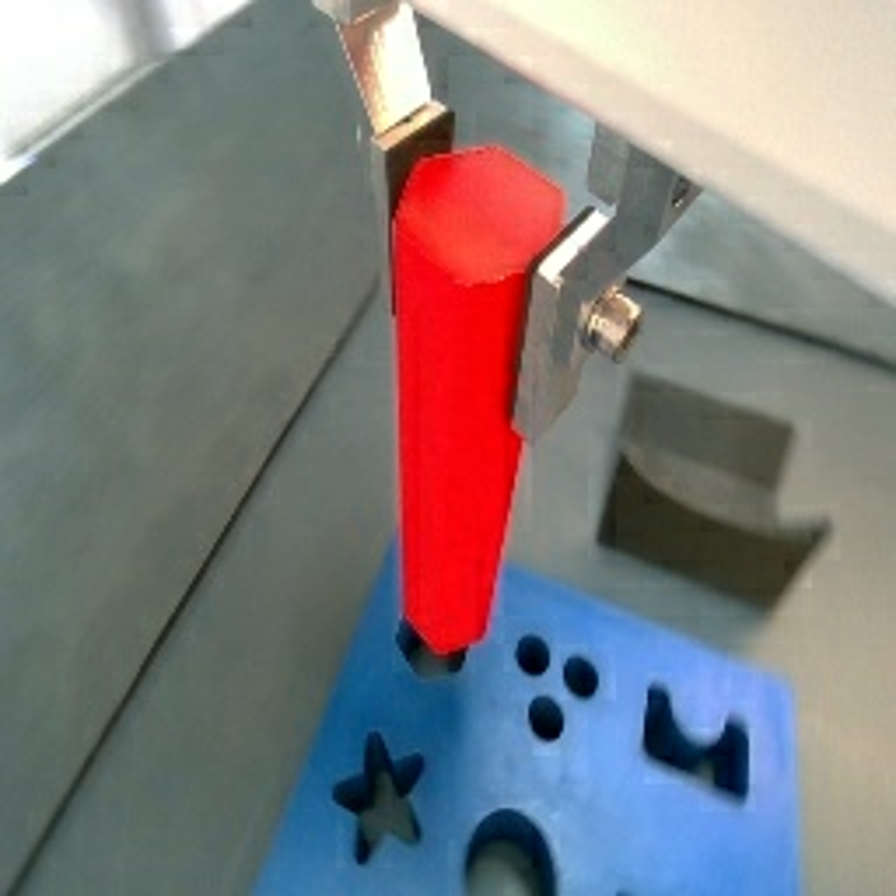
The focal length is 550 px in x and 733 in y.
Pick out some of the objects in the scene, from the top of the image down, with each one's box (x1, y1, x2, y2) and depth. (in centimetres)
- gray curved block: [598, 374, 830, 602]; 41.2 cm
- blue board with holes: [256, 553, 798, 896]; 27.2 cm

